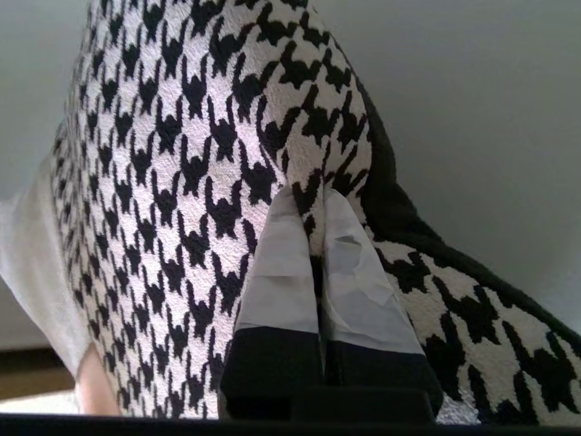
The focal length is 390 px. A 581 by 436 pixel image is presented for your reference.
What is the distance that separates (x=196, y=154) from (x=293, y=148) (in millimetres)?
60

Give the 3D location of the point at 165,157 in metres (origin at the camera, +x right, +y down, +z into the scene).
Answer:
(-0.065, -0.031, 0.198)

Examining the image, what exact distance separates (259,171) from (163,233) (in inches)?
3.06

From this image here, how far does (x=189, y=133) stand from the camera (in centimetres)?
18.3

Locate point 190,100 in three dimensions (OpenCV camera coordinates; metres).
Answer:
(-0.047, -0.055, 0.179)

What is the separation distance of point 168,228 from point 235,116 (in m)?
0.074

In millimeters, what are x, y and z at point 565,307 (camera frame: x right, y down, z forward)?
(161, 53, 233)

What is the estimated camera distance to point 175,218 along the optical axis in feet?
0.638

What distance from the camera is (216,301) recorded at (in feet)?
0.586

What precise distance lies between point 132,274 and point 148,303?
0.074 feet

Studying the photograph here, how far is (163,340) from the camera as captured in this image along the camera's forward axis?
210 mm

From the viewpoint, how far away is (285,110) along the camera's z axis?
0.143m

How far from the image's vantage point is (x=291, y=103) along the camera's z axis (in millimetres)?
144

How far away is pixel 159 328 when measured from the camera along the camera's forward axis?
8.30 inches

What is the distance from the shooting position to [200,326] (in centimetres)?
18.7

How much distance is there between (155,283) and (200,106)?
0.099 metres

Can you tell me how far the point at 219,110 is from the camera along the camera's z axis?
16.5 centimetres

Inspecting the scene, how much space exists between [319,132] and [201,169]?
6.3 cm
